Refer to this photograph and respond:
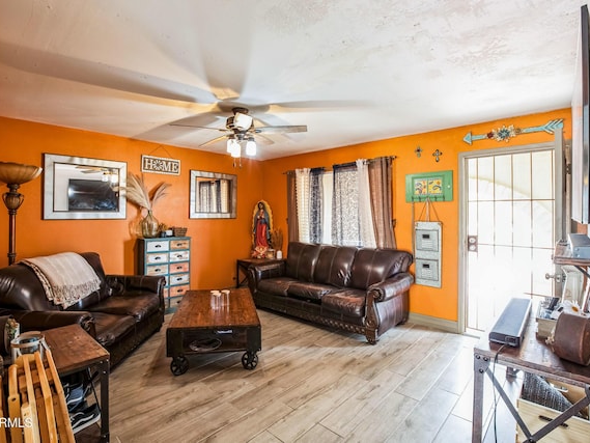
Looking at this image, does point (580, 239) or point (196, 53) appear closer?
point (580, 239)

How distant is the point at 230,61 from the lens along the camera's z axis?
6.73 feet

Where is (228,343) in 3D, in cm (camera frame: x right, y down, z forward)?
(-60, 111, 271)

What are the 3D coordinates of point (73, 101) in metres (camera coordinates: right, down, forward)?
(-2.05, -1.11, 2.74)

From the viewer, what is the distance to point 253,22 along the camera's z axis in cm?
165

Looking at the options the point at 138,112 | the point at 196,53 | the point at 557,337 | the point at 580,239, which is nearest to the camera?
the point at 557,337

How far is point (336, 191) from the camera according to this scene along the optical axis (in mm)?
4732

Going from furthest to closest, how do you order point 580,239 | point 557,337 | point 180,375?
point 180,375 > point 580,239 > point 557,337

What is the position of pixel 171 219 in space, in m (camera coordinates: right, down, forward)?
(-1.89, -0.03, 4.57)

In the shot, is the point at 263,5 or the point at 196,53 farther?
the point at 196,53

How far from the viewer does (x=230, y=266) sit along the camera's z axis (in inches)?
210

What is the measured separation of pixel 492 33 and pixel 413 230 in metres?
2.56

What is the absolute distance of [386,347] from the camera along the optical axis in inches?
126

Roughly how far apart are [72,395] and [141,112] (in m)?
2.53

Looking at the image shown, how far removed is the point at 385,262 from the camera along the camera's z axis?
3875 mm

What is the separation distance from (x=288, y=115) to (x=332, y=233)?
220 centimetres

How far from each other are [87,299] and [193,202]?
2135 mm

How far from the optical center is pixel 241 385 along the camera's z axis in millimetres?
2435

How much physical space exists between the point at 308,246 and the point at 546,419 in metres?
3.42

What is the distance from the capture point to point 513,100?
279 centimetres

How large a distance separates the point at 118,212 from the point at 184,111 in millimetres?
1877

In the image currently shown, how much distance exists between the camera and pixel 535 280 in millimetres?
3476

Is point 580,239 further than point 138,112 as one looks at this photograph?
No
